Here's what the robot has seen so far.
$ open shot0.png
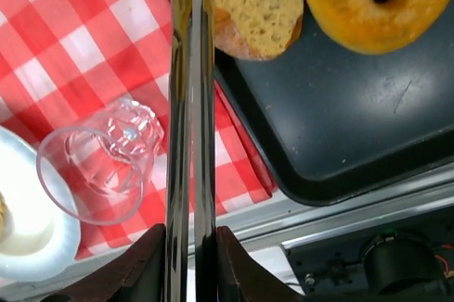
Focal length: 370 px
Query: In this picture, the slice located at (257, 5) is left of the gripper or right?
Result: right
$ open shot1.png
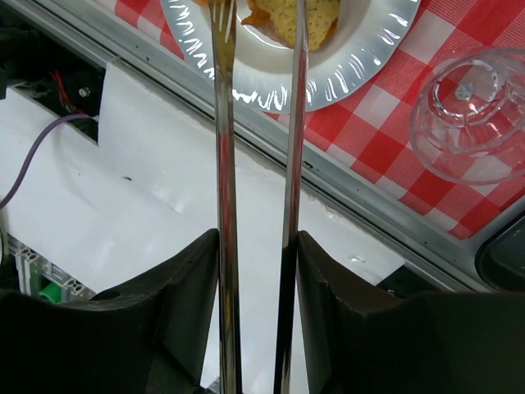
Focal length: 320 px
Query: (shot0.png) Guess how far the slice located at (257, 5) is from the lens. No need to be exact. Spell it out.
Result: twenty-four centimetres
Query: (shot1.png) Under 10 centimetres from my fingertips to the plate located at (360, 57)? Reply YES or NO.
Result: NO
